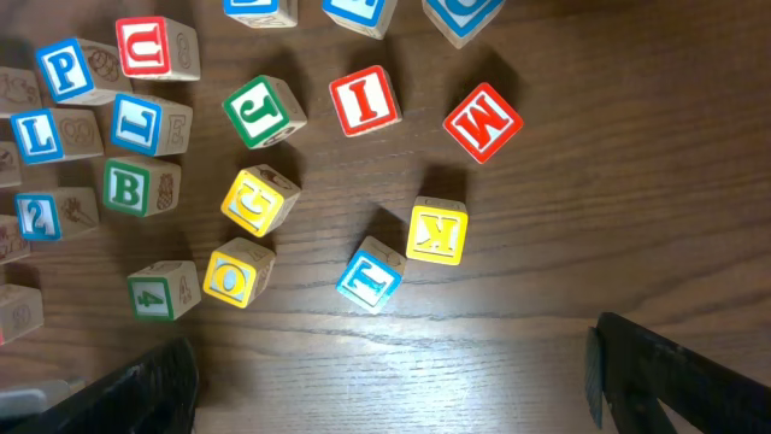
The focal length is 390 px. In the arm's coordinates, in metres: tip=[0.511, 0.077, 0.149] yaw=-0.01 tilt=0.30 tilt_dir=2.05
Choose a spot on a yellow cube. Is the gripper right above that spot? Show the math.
Yellow cube: pixel (440, 217)
Spot straight below the gripper: (414, 241)
Gap right in the picture ≈ 0.014 m
Gap up in the picture ≈ 0.013 m
Picture right, in the arm's axes = (cos(yaw), sin(yaw)) = (cos(-0.01), sin(-0.01)) = (1.000, -0.010)
Picture up, in the arm's axes = (-sin(yaw), cos(yaw)) = (0.010, 1.000)
Move = gap right × picture right + gap up × picture up = 0.014 × (1.000, -0.010) + 0.013 × (0.010, 1.000) = (0.014, 0.013) m
New position = tip + move = (0.511, 0.077) + (0.014, 0.013) = (0.525, 0.090) m
Length of the move = √(0.014² + 0.013²) = 0.019 m
Lined up (within 0.02 m)? 0.019 < 0.02, so yes
